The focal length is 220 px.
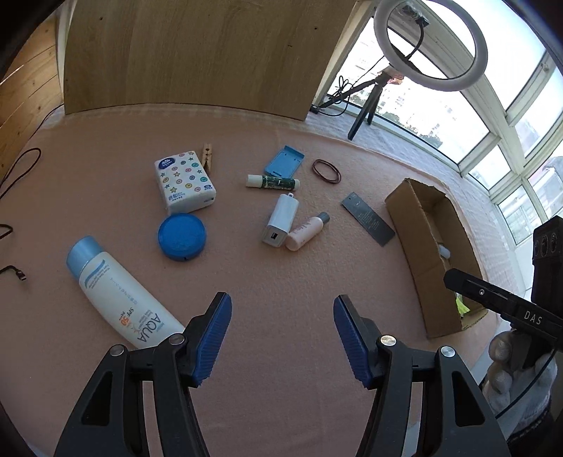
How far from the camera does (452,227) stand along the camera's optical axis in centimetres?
35.6

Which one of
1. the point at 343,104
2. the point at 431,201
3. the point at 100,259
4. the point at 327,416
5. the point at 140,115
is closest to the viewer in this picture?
the point at 100,259

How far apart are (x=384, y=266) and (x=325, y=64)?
38.9 centimetres

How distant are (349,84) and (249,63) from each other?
0.870 ft

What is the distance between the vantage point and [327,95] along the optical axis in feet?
1.477

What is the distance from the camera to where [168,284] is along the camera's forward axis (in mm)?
183

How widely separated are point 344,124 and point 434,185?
329 mm

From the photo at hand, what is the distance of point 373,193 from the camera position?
1.192ft

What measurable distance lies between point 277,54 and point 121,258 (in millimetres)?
408

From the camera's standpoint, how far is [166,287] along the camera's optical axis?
18.1 centimetres

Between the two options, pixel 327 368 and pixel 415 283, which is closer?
pixel 327 368

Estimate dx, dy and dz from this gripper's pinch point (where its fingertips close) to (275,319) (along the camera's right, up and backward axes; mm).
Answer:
(-7, -43, -72)

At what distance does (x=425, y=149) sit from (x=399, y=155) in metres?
0.305

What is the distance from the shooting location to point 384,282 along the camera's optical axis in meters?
0.271

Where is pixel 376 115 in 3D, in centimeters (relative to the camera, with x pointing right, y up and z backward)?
(31.0, 41.4, -58.3)

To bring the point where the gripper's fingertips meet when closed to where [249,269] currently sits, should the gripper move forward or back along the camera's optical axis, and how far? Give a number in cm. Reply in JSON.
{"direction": "forward", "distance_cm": 8.9}

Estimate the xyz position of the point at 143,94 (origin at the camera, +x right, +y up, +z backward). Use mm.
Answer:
(-267, 281, -280)

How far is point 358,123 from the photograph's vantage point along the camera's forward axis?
0.427 m

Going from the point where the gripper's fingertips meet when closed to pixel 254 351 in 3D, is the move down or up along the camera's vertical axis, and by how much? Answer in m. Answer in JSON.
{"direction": "down", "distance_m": 0.068}

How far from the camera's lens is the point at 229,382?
0.158 metres

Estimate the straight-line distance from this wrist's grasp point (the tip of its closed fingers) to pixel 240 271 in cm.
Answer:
9.5

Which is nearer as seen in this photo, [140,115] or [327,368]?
[327,368]

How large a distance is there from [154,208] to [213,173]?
0.299 ft

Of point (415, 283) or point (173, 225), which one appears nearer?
point (173, 225)

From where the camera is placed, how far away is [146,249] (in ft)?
0.622

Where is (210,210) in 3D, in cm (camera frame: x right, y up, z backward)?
(-8.3, 3.4, -23.7)

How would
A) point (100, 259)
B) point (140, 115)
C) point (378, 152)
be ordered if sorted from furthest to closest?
point (378, 152), point (140, 115), point (100, 259)
